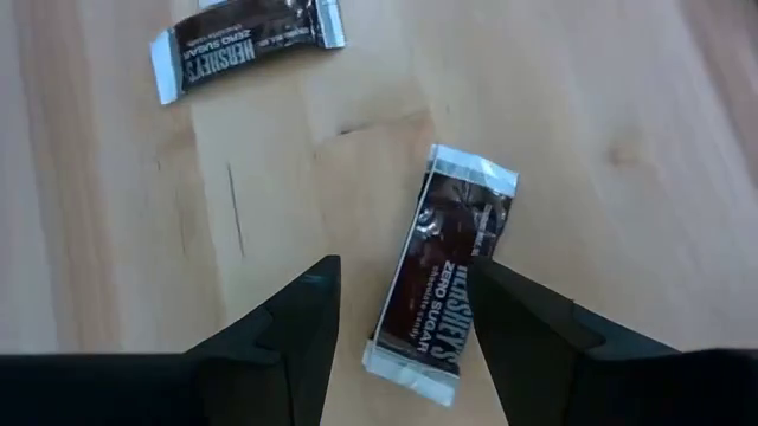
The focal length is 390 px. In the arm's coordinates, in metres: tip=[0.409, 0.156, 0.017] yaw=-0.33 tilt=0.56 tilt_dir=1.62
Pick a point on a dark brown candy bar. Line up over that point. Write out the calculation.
Dark brown candy bar: at (415, 348)
Spot straight below the gripper: (420, 275)
Offset right in the image ≈ -0.002 m
Offset up in the image ≈ -0.022 m
Image right, in the arm's axes = (cos(yaw), sin(yaw)) = (cos(-0.33), sin(-0.33)) = (0.946, -0.324)
Image up, in the arm's axes = (-sin(yaw), cos(yaw)) = (0.324, 0.946)
Move = offset right × image right + offset up × image up = -0.002 × (0.946, -0.324) + (-0.022) × (0.324, 0.946) = (-0.009, -0.020) m
New position = tip + move = (0.409, 0.156) + (-0.009, -0.020) = (0.400, 0.136) m
Distance to move = √((-0.009)² + (-0.020)²) = 0.022 m
Lined up before the move (within 0.02 m)? 0.022 ≥ 0.02, so no
